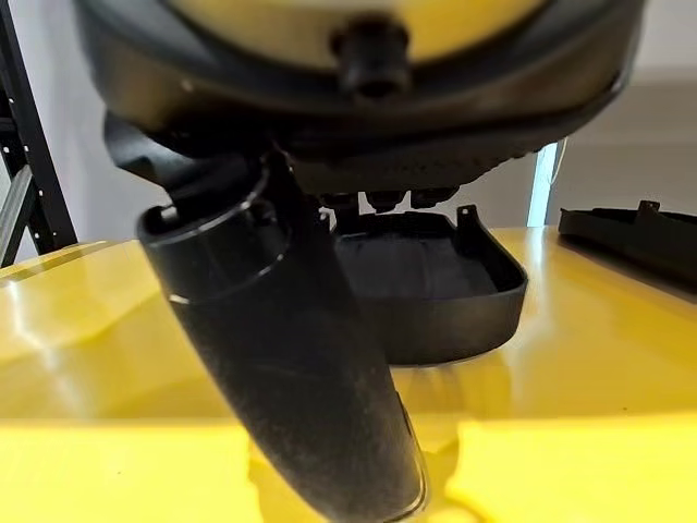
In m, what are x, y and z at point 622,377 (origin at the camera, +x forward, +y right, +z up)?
(0.144, 0.120, -0.046)

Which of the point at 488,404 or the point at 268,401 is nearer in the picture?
the point at 268,401

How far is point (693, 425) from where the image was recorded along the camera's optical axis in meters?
0.117

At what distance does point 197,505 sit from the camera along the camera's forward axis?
102 millimetres

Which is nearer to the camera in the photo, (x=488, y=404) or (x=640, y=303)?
(x=488, y=404)

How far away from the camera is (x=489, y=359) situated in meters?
0.162

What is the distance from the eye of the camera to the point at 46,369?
0.580ft

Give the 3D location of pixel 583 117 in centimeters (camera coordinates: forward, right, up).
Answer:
(5.4, 3.9, 2.6)

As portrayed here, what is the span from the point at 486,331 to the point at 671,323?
11.6 centimetres

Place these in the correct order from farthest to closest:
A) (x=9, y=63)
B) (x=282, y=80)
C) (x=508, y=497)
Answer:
1. (x=9, y=63)
2. (x=508, y=497)
3. (x=282, y=80)

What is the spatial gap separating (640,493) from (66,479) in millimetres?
185

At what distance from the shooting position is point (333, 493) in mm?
68

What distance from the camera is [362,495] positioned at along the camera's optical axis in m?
0.069

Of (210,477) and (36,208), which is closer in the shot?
(210,477)

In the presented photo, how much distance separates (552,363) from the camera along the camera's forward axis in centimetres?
15.5

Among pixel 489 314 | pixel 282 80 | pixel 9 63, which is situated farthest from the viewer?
pixel 9 63

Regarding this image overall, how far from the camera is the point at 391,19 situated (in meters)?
0.041

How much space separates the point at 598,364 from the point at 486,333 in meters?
0.051

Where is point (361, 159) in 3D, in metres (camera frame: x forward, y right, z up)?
(0.060, 0.002, 0.021)

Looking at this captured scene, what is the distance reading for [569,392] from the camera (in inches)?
5.41

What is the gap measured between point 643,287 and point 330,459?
0.883 ft

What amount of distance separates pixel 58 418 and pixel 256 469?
0.097 metres

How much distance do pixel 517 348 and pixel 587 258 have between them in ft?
0.615
